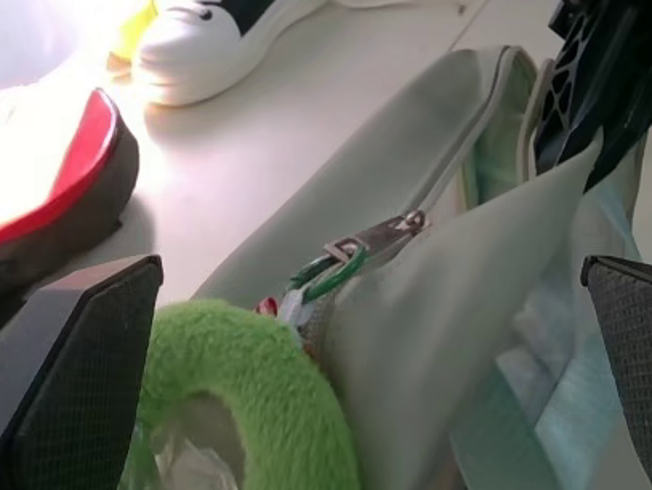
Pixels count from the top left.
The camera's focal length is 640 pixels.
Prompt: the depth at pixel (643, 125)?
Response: 21.2 centimeters.

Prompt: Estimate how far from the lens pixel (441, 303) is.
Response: 14.2 centimeters.

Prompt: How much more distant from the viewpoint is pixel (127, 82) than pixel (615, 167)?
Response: 38.3 centimeters.

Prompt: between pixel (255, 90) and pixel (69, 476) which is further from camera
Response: Pixel (255, 90).

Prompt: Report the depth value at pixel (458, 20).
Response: 59.7 centimeters.

